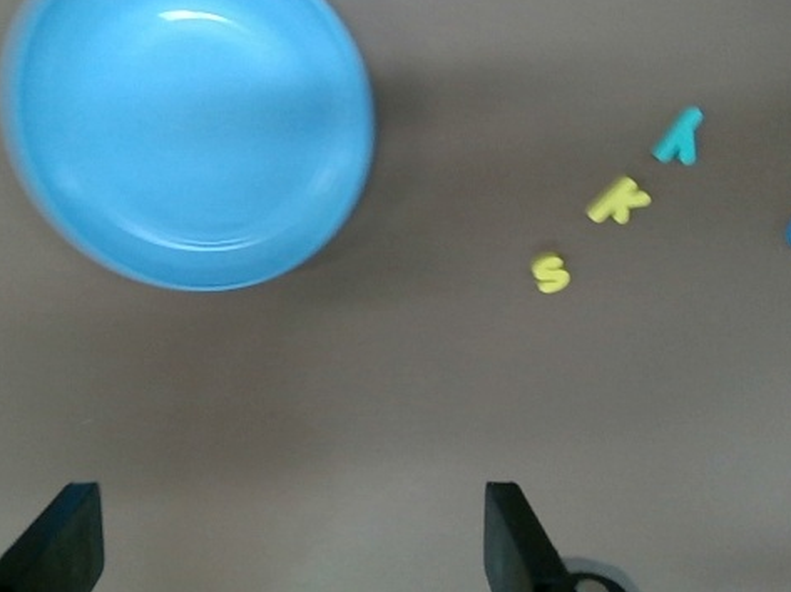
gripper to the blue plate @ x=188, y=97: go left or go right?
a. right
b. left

b.

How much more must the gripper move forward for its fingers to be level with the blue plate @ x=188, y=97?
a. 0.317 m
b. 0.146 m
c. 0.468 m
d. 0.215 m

d.

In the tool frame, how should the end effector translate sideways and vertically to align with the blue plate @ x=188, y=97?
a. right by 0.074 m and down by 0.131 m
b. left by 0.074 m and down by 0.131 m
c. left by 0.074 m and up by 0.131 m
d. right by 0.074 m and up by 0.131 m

c.

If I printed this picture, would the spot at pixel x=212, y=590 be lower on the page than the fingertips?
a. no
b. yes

b.

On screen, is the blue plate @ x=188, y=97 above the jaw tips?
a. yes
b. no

a.

